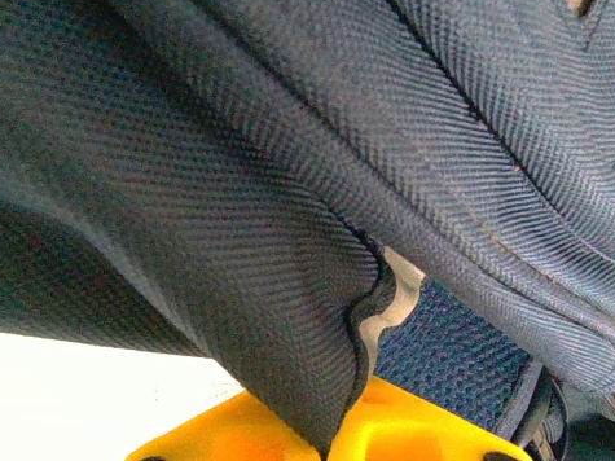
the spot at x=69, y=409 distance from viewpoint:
0.131 m
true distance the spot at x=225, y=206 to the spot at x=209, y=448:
0.032 m
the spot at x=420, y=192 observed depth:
0.073 m
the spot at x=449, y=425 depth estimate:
0.071 m
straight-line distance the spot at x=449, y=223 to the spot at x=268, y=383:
0.036 m
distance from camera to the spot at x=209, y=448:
0.068 m
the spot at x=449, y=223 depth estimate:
0.078 m
